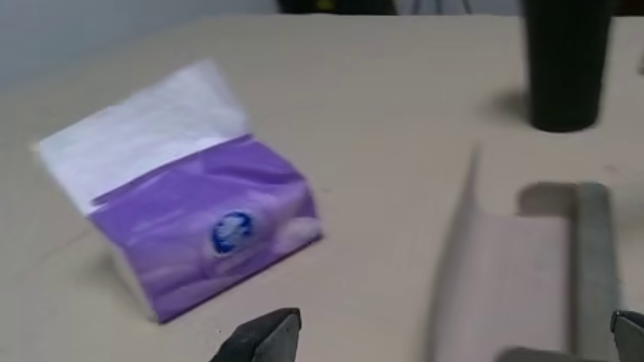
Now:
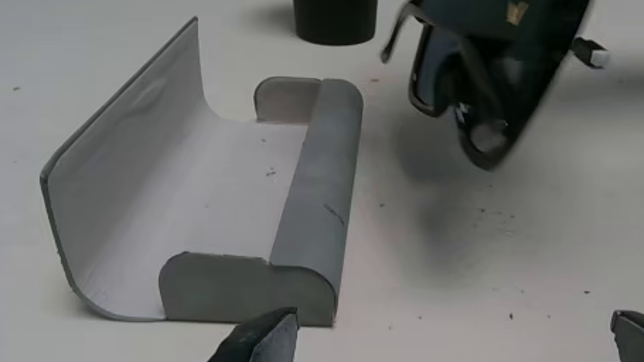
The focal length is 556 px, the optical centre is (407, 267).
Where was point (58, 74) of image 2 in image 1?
[353, 175]
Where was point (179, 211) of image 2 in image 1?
[477, 299]
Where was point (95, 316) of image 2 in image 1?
out of view
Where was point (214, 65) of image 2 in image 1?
[469, 160]
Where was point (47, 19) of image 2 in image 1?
[329, 123]
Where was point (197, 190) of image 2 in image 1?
[487, 281]
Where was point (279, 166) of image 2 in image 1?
[547, 258]
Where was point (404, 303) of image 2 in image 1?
out of view
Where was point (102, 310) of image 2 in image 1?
out of view
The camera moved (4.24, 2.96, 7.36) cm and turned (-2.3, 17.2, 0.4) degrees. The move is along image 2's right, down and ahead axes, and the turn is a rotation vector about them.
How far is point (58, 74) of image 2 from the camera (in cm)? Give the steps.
In image 1: (353, 175)
Lens distortion: too large to triangulate
Estimated depth ~ 34.0 cm
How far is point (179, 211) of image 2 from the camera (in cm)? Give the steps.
In image 1: (477, 299)
Lens distortion: small
Corrected for the turn = (477, 299) rotated by (2.3, -17.2, -0.4) degrees = (309, 277)
Shift in x = 309 - 179 = 130 px
Pixels from centre = 309 - 407 = -98 px
Depth = (focal length * move right - pixels from centre * move ahead) / shift = (556 * 4.24 - (-98) * 7.36) / 130 = (2357.44 - (-721.28)) / 130 = 3078.72 / 130 = 23.7 cm
